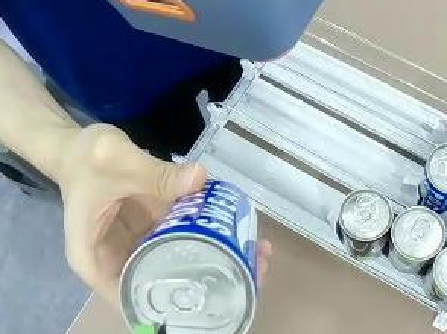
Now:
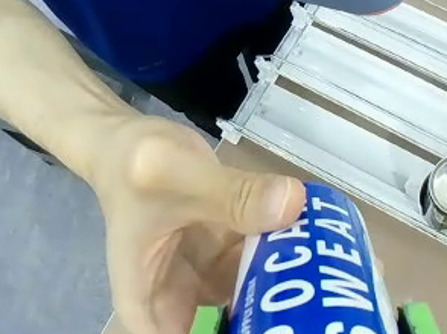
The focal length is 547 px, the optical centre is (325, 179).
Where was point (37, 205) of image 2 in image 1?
[13, 232]
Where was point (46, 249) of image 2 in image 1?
[19, 275]
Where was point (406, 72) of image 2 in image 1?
[337, 120]
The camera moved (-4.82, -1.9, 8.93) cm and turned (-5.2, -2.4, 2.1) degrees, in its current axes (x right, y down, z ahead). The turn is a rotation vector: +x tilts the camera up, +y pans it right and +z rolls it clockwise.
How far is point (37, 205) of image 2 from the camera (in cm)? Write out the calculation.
Same point in image 1: (13, 232)
Lens distortion: too large to triangulate
Depth ≈ 162.0 cm
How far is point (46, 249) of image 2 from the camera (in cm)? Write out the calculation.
Same point in image 1: (19, 275)
Lens distortion: too large to triangulate
Depth ≈ 158.5 cm
